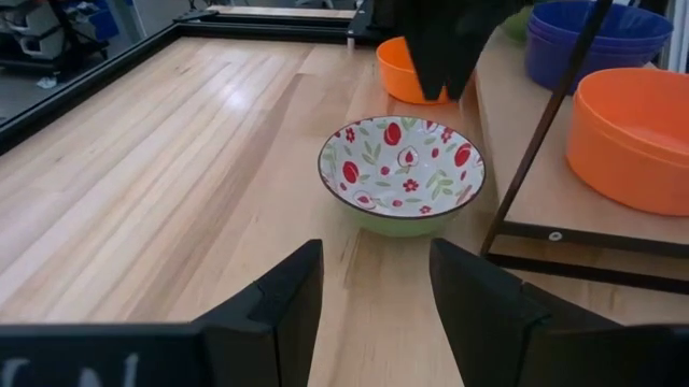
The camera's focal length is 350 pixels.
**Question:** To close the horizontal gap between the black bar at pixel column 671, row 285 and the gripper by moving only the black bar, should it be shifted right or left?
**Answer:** left

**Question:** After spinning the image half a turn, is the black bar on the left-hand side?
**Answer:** yes

